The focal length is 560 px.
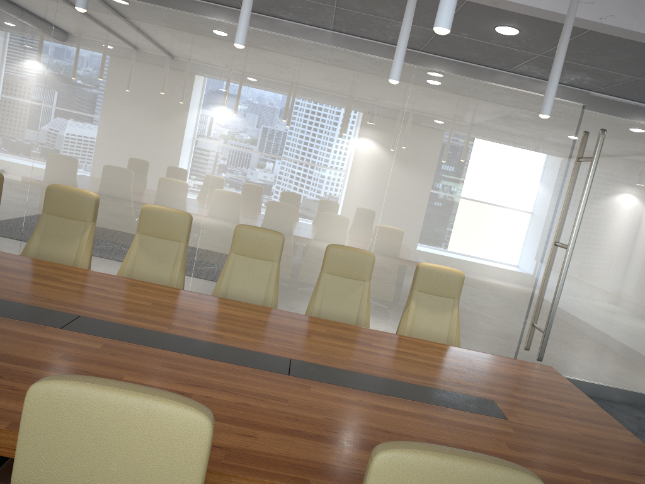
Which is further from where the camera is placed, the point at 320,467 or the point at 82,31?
the point at 82,31

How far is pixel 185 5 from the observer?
20.1 ft

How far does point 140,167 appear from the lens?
6363 millimetres

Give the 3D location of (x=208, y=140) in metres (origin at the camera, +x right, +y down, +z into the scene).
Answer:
(-1.30, -1.15, 6.34)

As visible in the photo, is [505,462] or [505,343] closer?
[505,462]

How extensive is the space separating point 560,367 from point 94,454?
658 centimetres

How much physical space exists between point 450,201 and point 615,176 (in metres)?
1.95

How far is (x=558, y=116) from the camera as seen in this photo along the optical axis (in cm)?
637

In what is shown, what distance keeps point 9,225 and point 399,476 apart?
21.0 feet

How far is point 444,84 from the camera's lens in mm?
6301

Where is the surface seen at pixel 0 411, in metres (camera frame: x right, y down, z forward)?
(-1.16, 0.61, 2.02)

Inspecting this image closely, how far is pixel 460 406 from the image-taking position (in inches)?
121

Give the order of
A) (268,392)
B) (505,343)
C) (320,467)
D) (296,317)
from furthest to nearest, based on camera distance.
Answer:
(505,343), (296,317), (268,392), (320,467)

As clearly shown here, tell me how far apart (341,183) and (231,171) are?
1.27 meters

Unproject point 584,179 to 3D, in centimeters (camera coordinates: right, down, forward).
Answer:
(306, -72, 651)

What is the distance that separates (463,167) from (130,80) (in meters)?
3.90

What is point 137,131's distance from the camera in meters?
6.31

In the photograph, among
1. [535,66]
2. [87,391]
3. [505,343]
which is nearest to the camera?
[87,391]

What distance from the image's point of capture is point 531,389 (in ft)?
12.0

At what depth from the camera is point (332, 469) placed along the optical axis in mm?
2125

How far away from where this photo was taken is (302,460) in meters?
2.14

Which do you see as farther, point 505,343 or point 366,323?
point 505,343

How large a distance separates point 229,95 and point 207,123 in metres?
0.40
